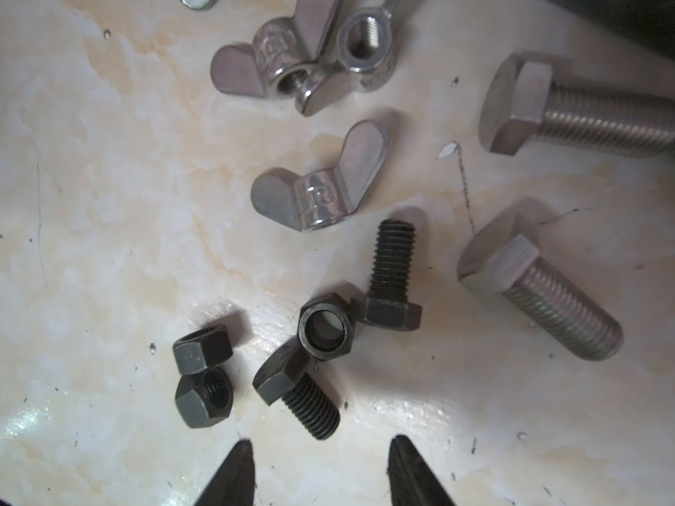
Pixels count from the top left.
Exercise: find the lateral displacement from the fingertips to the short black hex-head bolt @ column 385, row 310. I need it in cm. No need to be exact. right by 2
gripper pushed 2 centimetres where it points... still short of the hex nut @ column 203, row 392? Yes.
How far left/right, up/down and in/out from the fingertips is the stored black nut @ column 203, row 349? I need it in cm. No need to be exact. left by 5, up by 1 and forward by 4
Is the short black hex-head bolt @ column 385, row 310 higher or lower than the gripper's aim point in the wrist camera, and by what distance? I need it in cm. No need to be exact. up by 3
